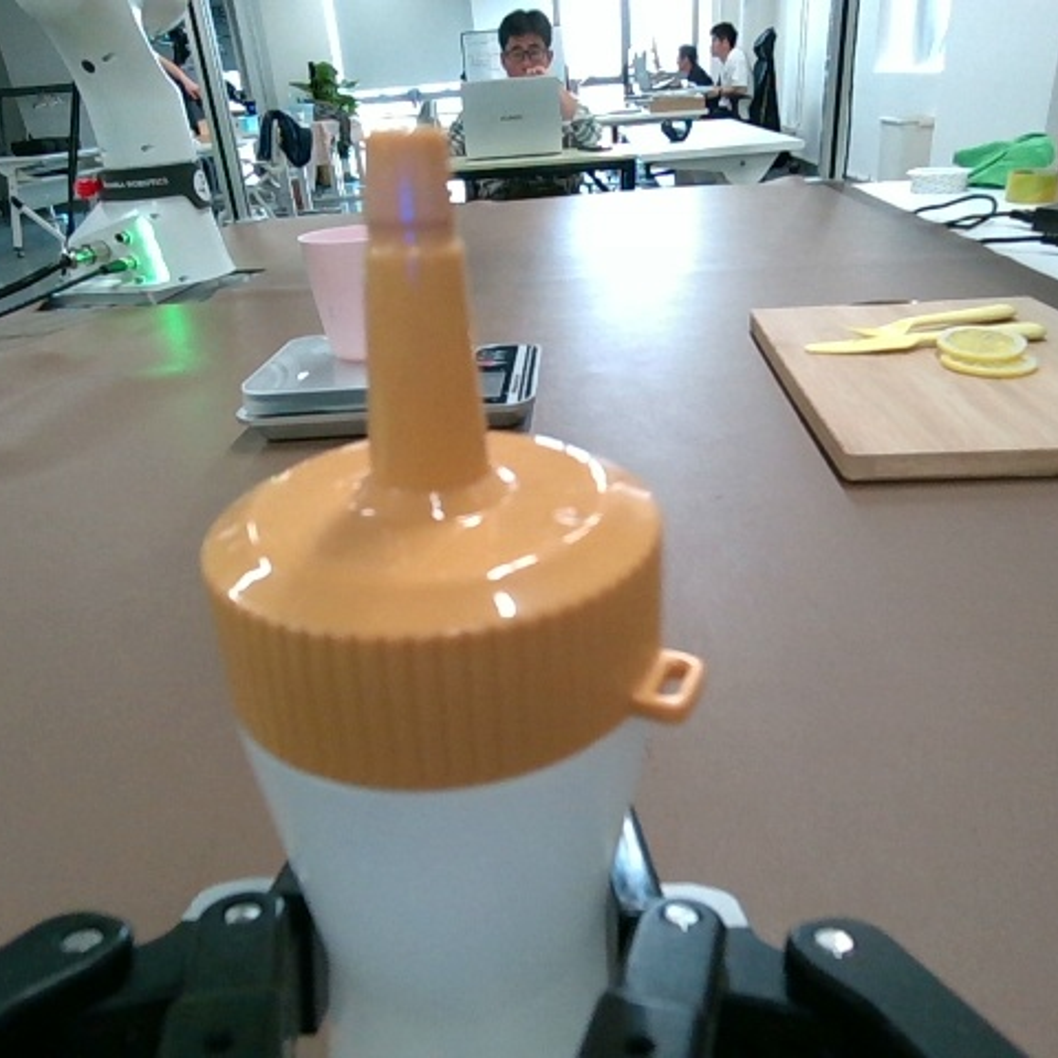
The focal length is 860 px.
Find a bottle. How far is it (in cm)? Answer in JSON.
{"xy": [435, 596], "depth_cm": 8.8}
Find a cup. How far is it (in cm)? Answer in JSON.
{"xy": [331, 252], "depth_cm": 55.0}
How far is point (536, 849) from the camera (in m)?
0.10
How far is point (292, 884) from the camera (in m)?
0.12
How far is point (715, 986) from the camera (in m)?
0.10
